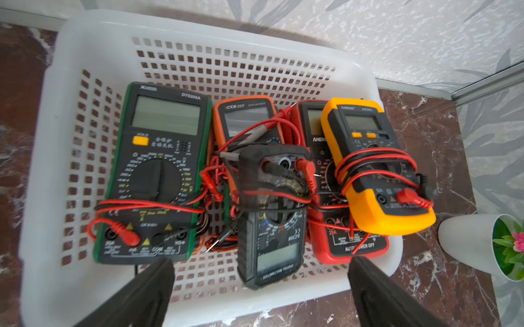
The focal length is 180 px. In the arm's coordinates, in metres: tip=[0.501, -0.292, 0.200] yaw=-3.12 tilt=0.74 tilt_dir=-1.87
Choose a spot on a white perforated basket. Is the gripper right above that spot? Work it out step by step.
White perforated basket: at (198, 26)
Where the gripper would land: (239, 243)
Offset right in the image ≈ -0.048 m
Offset up in the image ≈ 0.204 m
Image right, in the arm's axes = (cos(yaw), sin(yaw)) = (cos(-3.12), sin(-3.12)) = (-1.000, -0.022)
Image up, in the arm's axes = (-sin(yaw), cos(yaw)) = (0.022, -1.000)
Move = offset right * image right + offset up * image up = -0.048 * (-1.000, -0.022) + 0.204 * (0.022, -1.000) = (0.052, -0.203) m
Goal = tip + move = (0.501, -0.292) + (0.052, -0.203) = (0.553, -0.495) m
Length of the move = sqrt(0.052^2 + (-0.203)^2) = 0.210 m
Lined up (within 0.02 m)? 0.210 >= 0.02, so no
